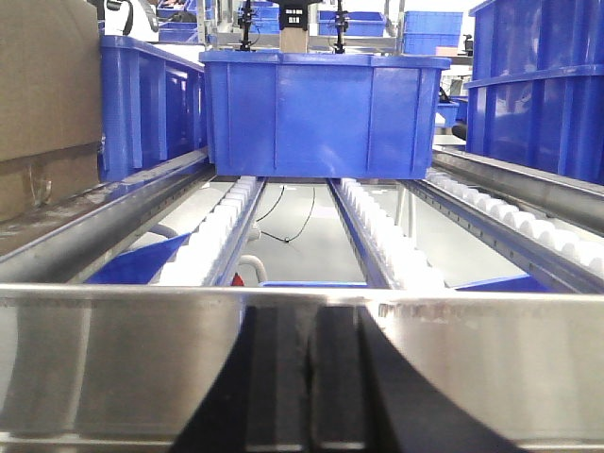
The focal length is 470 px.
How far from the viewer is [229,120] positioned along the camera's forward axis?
678 millimetres

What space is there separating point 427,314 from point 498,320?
0.028 metres

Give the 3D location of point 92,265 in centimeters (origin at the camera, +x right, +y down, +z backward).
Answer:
(-17.3, 4.5, -38.8)

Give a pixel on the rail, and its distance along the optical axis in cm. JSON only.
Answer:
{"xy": [113, 349], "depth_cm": 20.2}

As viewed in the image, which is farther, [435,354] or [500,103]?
[500,103]

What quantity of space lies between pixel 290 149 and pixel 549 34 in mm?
430

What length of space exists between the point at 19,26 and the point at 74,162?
153 mm

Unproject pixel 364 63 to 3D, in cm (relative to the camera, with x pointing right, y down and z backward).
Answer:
(8.7, -20.4, -64.7)

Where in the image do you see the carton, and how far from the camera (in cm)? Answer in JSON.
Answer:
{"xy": [41, 93], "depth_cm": 42.0}

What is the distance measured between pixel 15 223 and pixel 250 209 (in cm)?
26.8

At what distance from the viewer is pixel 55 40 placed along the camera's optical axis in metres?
0.424

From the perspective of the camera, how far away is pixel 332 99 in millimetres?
667

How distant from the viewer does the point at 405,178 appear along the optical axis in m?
0.707

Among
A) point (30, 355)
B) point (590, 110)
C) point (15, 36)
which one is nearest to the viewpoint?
point (30, 355)

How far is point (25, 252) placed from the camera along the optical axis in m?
0.300

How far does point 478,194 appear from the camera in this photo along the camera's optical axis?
56.0 cm

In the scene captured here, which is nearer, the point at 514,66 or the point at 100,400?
the point at 100,400

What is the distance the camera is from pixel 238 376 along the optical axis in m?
0.084

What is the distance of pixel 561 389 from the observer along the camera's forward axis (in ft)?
0.611

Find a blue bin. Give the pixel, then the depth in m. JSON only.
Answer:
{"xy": [321, 113], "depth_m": 0.674}
